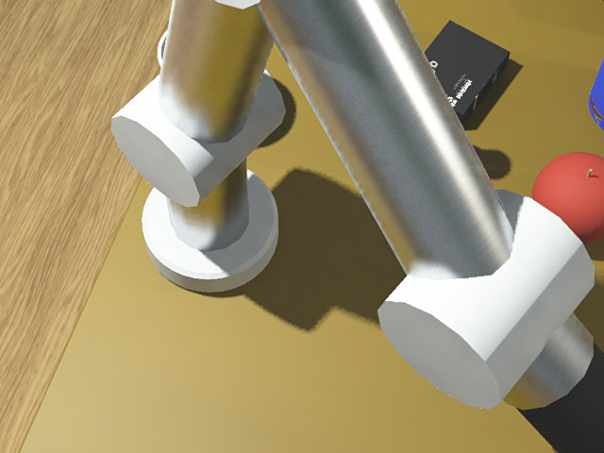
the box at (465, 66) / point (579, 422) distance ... 0.493 m
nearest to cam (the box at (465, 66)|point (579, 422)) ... Point (579, 422)
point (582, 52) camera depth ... 1.220 m
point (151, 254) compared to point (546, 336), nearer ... Point (546, 336)
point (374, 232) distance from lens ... 1.119 m
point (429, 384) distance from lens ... 1.048 m
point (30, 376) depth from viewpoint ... 1.793 m
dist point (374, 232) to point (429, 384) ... 0.156 m
